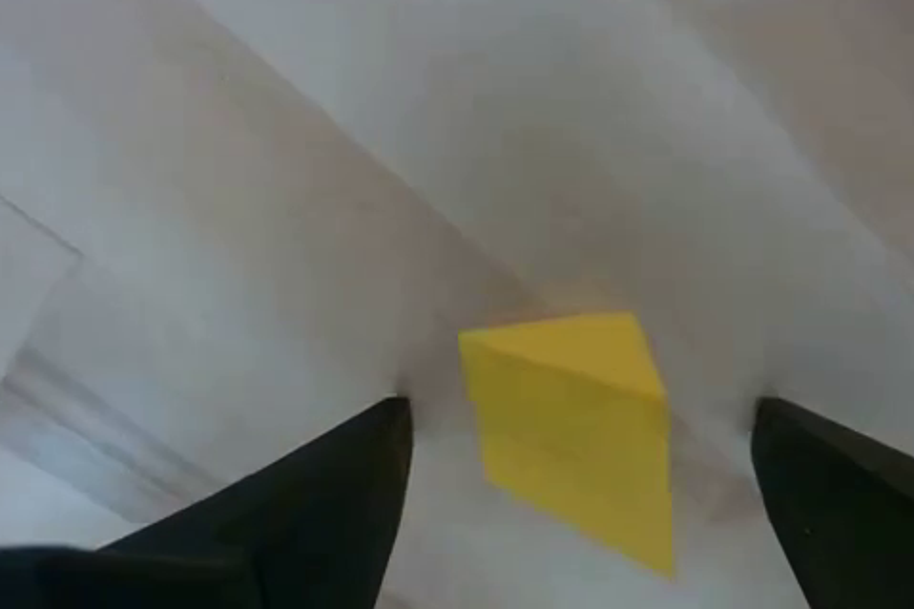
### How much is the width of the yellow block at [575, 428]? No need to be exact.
3 centimeters

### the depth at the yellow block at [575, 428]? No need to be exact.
10 centimeters

